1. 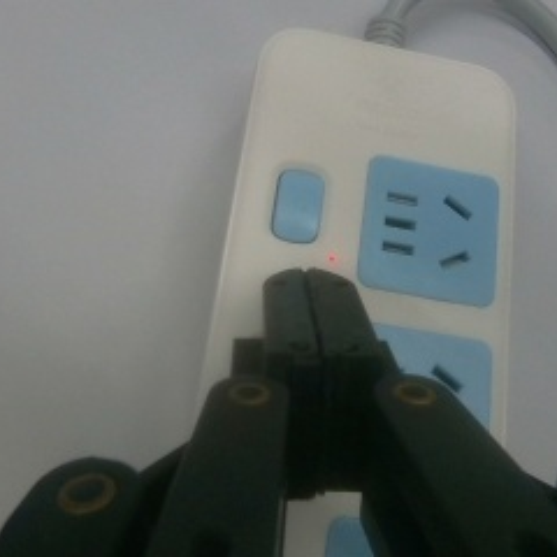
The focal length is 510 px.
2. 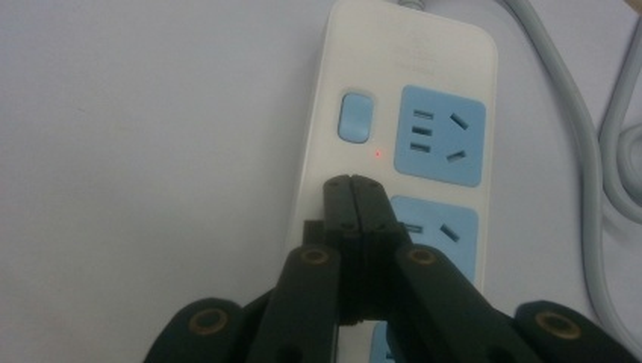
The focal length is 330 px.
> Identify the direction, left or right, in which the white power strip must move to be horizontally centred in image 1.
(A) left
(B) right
(A)
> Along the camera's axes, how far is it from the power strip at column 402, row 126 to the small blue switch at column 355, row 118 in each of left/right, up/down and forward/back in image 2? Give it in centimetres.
1.8 cm to the left; 0.2 cm up; 0.2 cm back.
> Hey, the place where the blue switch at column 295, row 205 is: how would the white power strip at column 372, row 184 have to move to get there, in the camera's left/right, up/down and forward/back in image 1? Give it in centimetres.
1.9 cm to the left; 0.6 cm down; 0.3 cm back.
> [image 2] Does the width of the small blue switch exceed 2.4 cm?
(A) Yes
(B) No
(B)
